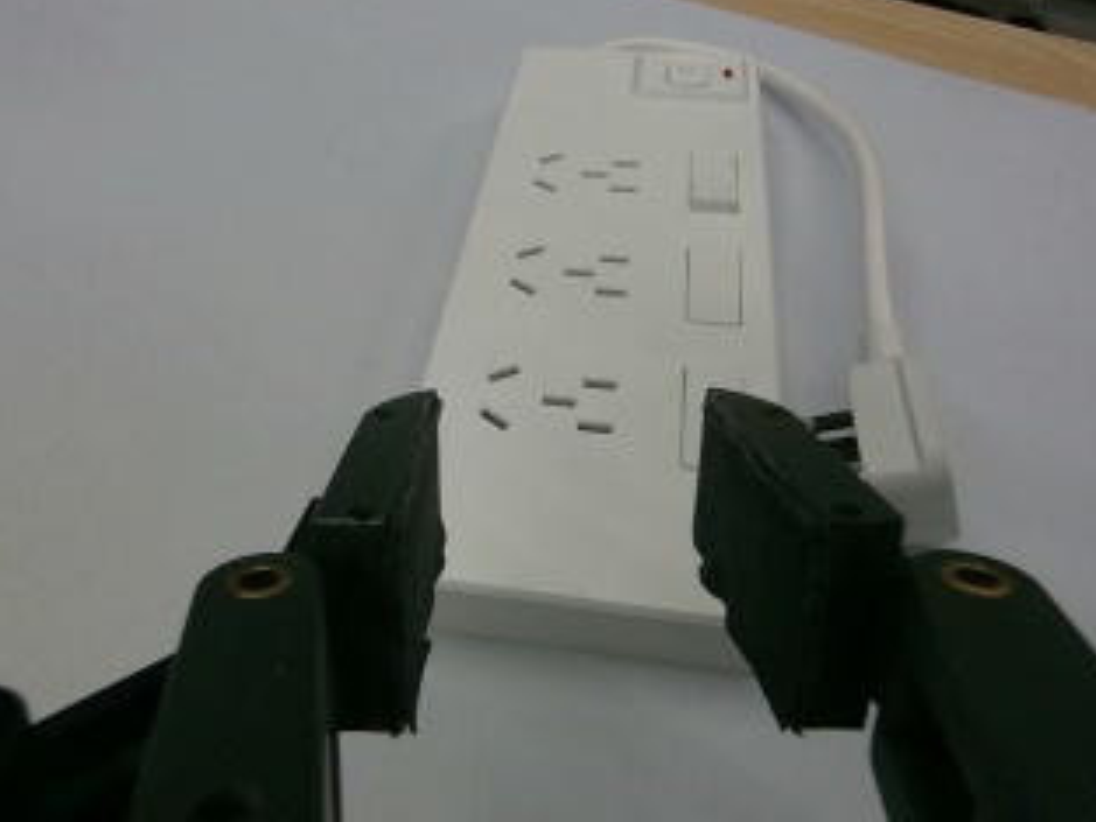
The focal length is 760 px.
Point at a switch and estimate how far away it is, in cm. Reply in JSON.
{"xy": [716, 281], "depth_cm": 20.2}
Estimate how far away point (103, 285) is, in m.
0.252
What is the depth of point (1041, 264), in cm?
23.6
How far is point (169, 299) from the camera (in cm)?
24.7
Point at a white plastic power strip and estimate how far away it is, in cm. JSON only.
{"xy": [614, 292], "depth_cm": 20.3}
